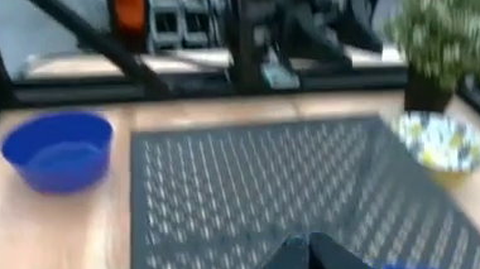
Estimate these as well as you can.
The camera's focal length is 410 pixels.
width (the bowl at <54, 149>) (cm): 12
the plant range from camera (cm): 50
